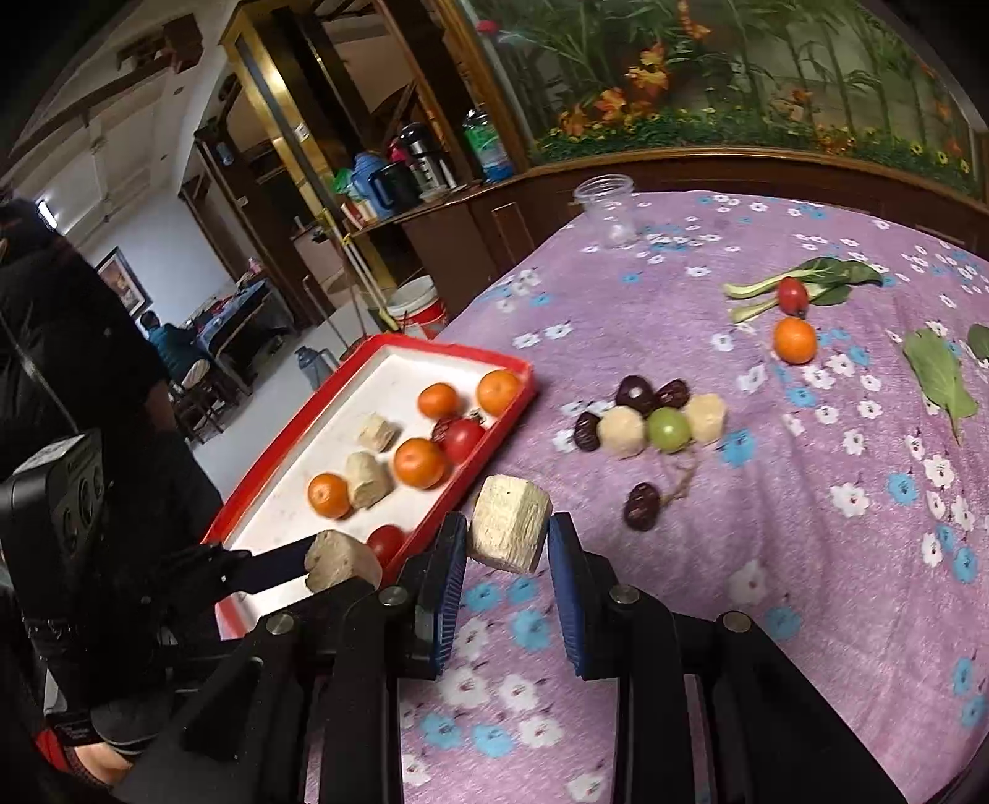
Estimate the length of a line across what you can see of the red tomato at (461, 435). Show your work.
Actual span ≈ 3.1 cm
Opposite edges: (447, 456), (474, 419)
Apparent span = √((474 - 447)² + (456 - 419)²) = 46 px
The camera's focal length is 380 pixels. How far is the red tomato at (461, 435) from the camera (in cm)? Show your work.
Distance from the camera = focal length · actual span / apparent span = 380 · 3.1 / 46 = 25.6 cm
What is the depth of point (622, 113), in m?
0.880
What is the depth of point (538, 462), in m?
0.256
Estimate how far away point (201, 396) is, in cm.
266.1
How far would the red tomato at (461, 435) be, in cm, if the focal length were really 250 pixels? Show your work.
Distance from the camera = focal length · actual span / apparent span = 250 · 3.1 / 46 = 16.8 cm
